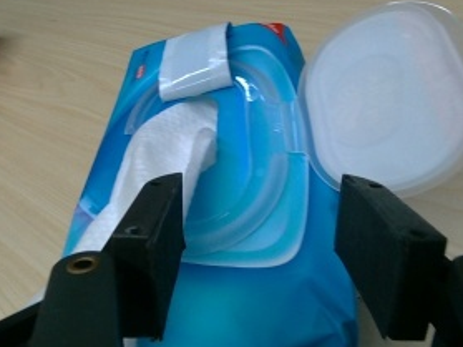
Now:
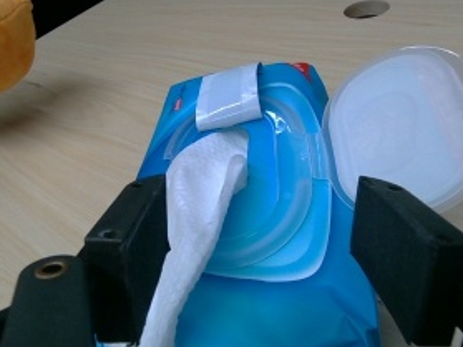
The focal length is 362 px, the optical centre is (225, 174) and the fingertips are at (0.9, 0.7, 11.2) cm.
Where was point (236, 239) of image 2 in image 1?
[205, 222]
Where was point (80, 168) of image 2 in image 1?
[39, 143]
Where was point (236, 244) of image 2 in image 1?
[206, 228]
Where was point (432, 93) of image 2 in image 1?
[419, 55]
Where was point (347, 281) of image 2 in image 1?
[324, 268]
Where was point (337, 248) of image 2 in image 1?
[315, 230]
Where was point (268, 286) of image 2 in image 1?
[241, 274]
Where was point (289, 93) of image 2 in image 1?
[262, 57]
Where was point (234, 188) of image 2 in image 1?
[202, 166]
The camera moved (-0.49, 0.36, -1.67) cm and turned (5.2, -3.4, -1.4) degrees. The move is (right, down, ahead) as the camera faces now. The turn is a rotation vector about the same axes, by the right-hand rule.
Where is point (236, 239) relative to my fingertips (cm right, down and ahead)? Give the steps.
Match in image 1: (205, 222)
Lens distortion: small
Without the rotation = (205, 222) rotated by (-5.2, 3.4, 1.4) degrees = (225, 256)
Disparity in y = 256 - 239 = 17 px
Pixels from centre = 256 - 174 = 82 px
Depth = (focal length * move down - pixels from centre * move ahead) / disparity = (362 * 0.36 - 82 * (-1.67)) / 17 = (130.32 - (-136.94)) / 17 = 267.26 / 17 = 15.7 cm
Right of the camera = (x - centre x) * depth / focal length = (236 - 225) * 15.7 / 362 = 0.5 cm
Down from the camera = (y - centre y) * depth / focal length = (239 - 174) * 15.7 / 362 = 2.8 cm
Offset = (right, down, depth) - fingertips = (0.5, 2.8, 15.7) - (0.9, 0.7, 11.2) = (-0.4, 2.1, 4.5) cm
Between the fingers? no
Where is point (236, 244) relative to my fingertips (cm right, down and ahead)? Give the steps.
Match in image 1: (206, 228)
Lens distortion: small
Without the rotation = (206, 228) rotated by (-5.2, 3.4, 1.4) degrees = (226, 262)
Disparity in y = 262 - 244 = 18 px
Pixels from centre = 262 - 174 = 88 px
Depth = (focal length * move down - pixels from centre * move ahead) / disparity = (362 * 0.36 - 88 * (-1.67)) / 18 = (130.32 - (-146.96)) / 18 = 277.28 / 18 = 15.4 cm
Right of the camera = (x - centre x) * depth / focal length = (236 - 225) * 15.4 / 362 = 0.5 cm
Down from the camera = (y - centre y) * depth / focal length = (244 - 174) * 15.4 / 362 = 3.0 cm
Offset = (right, down, depth) - fingertips = (0.5, 3.0, 15.4) - (0.9, 0.7, 11.2) = (-0.4, 2.3, 4.2) cm
Between the fingers? no
